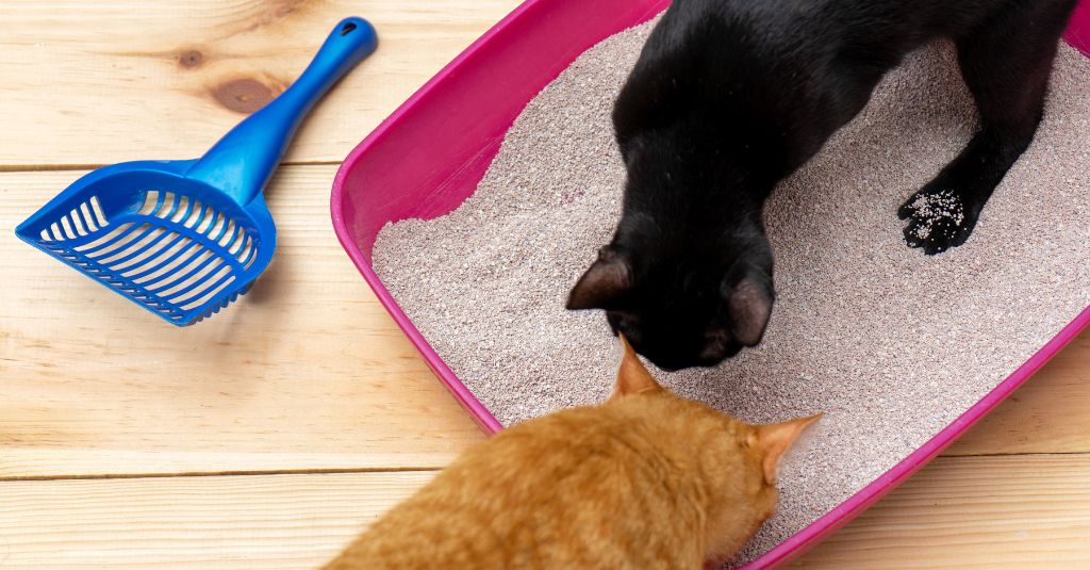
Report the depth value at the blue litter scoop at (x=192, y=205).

889 millimeters

